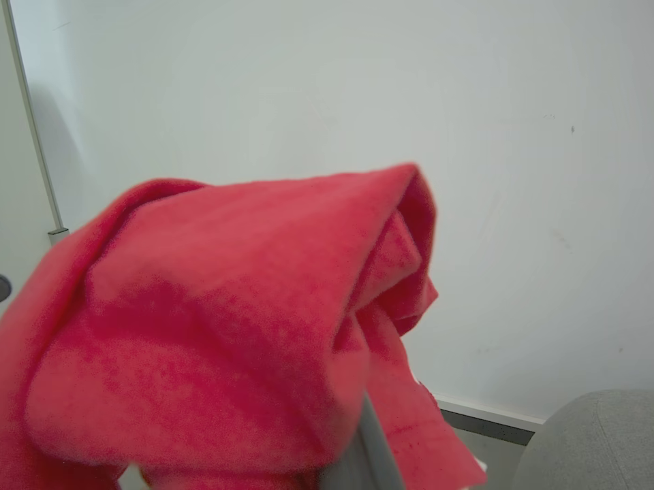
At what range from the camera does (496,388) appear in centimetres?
64.6

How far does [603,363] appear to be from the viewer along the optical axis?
569 millimetres

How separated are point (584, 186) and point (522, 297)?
0.194 metres

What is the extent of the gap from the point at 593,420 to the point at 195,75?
80.4 centimetres

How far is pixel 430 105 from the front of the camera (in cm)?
54.2

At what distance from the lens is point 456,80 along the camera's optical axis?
522 millimetres

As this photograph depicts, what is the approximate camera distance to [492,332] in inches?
24.20

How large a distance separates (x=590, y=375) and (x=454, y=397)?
0.779 ft

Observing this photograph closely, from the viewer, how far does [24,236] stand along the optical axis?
690mm

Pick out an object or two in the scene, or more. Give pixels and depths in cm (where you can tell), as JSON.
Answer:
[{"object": "red garment", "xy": [221, 326]}, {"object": "sofa", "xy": [629, 435], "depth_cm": 30.4}]

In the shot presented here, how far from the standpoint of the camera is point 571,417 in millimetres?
371

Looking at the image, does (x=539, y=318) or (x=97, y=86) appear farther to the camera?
(x=97, y=86)

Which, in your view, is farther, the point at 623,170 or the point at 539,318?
the point at 539,318

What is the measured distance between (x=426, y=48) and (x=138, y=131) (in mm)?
611

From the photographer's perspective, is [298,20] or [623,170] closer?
[623,170]

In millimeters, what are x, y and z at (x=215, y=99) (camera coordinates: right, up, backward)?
(-220, 285, -653)

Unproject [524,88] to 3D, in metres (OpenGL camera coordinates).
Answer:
(0.277, 0.221, -0.498)

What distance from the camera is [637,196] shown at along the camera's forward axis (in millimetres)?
490
